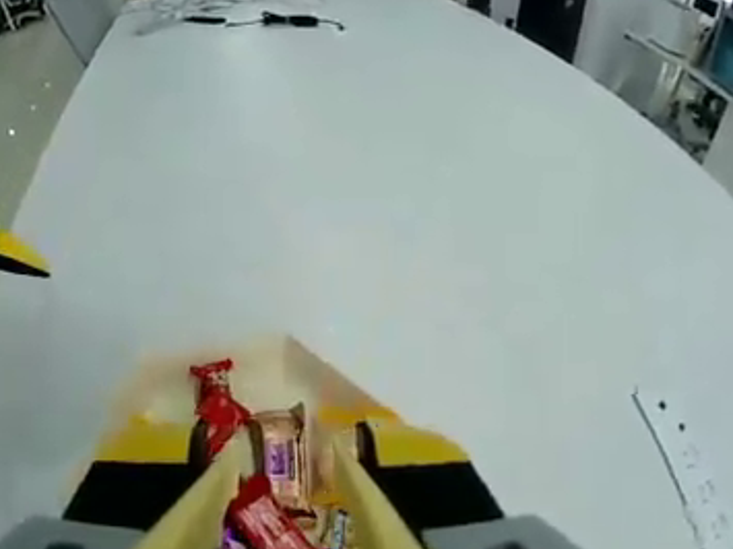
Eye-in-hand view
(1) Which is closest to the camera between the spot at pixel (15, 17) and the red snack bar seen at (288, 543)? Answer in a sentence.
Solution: Comparing the spot at pixel (15, 17) and the red snack bar seen at (288, 543), the smaller distance from the camera belongs to the red snack bar seen at (288, 543).
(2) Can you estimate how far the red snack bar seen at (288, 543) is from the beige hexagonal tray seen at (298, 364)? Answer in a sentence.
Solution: The vector from the beige hexagonal tray seen at (298, 364) to the red snack bar seen at (288, 543) has a length of 129 millimetres.
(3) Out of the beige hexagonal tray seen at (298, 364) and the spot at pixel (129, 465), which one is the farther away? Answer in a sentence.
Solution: Of the beige hexagonal tray seen at (298, 364) and the spot at pixel (129, 465), the one with the larger depth is the beige hexagonal tray seen at (298, 364).
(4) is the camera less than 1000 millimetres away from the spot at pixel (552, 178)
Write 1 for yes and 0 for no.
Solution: 1
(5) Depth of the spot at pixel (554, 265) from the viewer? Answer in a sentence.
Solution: Seen from the camera, the spot at pixel (554, 265) lies at a depth of 444 millimetres.
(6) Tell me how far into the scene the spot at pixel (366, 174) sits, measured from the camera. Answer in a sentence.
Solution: The spot at pixel (366, 174) has a depth from the camera of 511 millimetres.
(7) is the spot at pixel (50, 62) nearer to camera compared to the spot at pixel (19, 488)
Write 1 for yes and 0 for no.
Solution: 0
